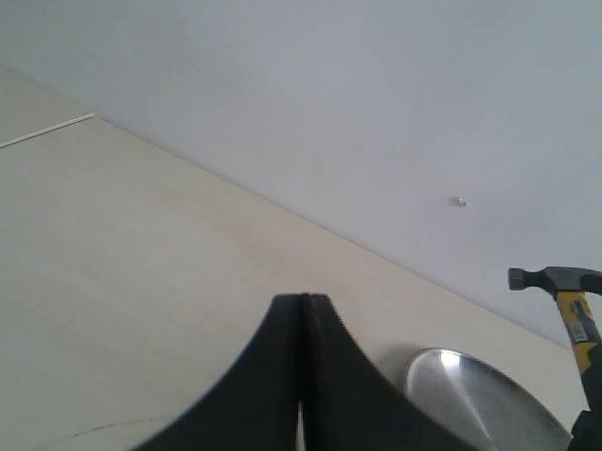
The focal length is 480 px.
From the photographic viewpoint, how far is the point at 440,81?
1.829ft

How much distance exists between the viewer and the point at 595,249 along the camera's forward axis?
61.6cm

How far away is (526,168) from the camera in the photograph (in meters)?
0.59

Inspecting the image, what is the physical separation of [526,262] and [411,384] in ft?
0.93

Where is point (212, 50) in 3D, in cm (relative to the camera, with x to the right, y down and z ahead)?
(-11.2, -22.3, 60.3)

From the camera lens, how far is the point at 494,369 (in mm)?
543

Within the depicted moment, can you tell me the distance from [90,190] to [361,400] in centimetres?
52.2

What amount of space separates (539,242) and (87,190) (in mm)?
555

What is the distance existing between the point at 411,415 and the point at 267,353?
0.03 metres

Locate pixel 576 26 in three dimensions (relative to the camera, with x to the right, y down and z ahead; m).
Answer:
(0.287, -0.208, 0.499)

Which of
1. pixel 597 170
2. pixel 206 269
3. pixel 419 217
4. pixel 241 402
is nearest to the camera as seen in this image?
pixel 241 402

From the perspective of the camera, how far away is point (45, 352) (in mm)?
345

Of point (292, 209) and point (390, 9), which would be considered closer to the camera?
point (390, 9)

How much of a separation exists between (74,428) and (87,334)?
0.08 metres

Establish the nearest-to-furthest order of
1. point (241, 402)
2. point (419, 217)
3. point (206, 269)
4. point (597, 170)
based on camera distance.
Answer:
point (241, 402)
point (206, 269)
point (597, 170)
point (419, 217)

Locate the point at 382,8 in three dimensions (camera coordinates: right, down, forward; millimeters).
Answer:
(92, -245, 533)

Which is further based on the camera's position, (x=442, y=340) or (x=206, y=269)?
(x=442, y=340)

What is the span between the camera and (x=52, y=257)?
0.42 m

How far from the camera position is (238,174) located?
2.246 feet

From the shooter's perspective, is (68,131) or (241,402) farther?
(68,131)

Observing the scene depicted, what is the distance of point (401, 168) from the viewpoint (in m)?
0.62

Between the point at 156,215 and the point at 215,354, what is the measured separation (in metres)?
0.21

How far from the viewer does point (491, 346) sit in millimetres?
626
